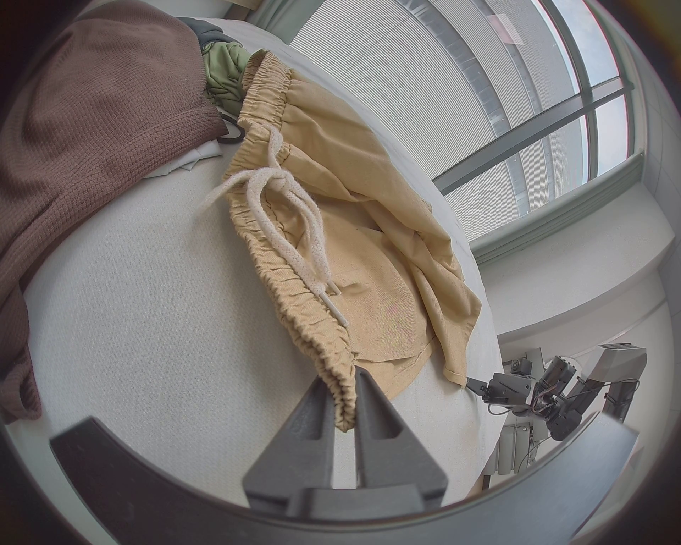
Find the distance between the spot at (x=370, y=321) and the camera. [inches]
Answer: 5.5 inches
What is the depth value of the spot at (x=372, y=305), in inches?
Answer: 5.8 inches
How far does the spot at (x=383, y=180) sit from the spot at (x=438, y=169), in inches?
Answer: 57.2 inches
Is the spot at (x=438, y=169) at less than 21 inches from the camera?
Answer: no
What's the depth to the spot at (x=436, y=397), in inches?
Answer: 7.4 inches
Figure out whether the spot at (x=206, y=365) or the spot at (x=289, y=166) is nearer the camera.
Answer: the spot at (x=206, y=365)
